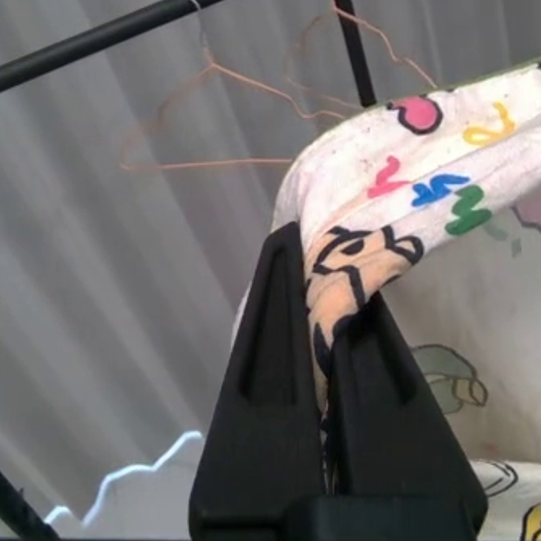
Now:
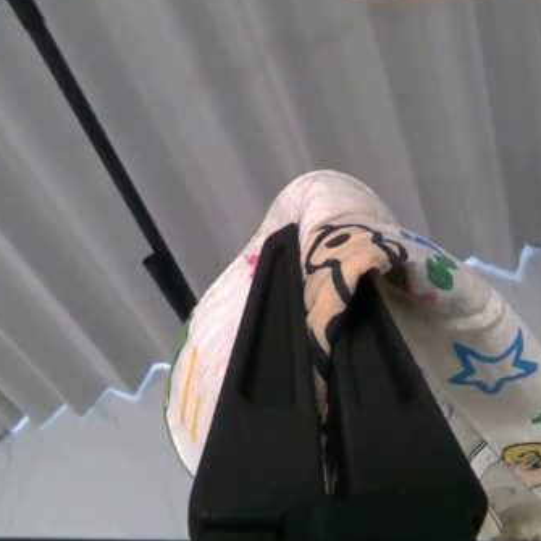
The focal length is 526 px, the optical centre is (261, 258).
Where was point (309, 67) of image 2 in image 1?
[112, 215]
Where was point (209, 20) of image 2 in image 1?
[4, 181]
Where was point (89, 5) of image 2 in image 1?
out of view
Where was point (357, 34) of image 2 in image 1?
[153, 183]
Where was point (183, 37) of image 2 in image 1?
out of view
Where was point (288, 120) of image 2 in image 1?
[99, 265]
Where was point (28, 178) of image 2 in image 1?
out of view
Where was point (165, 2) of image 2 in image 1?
out of view
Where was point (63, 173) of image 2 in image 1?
out of view
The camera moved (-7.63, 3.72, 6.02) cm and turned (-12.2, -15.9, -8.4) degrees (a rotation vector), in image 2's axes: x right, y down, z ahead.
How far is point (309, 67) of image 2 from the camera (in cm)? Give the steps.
In image 1: (112, 215)
Lens distortion: small
Without the rotation = (112, 215) rotated by (12.2, 15.9, 8.4) degrees = (275, 91)
Shift in x = 275 - 309 = -34 px
Pixels from centre = 275 - 261 = 14 px
Depth = (focal length * move right - pixels from centre * move ahead) / shift = (526 * (-7.63) - 14 * 6.02) / (-34) = (-4013.38 - 84.28) / (-34) = -4097.66 / (-34) = 120.5 cm
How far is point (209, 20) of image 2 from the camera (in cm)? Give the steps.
In image 1: (4, 181)
Lens distortion: small
Without the rotation = (4, 181) rotated by (12.2, 15.9, 8.4) degrees = (178, 47)
Shift in x = 178 - 209 = -31 px
Pixels from centre = 178 - 261 = -83 px
Depth = (focal length * move right - pixels from centre * move ahead) / shift = (526 * (-7.63) - (-83) * 6.02) / (-31) = (-4013.38 - (-499.66)) / (-31) = -3513.72 / (-31) = 113.3 cm
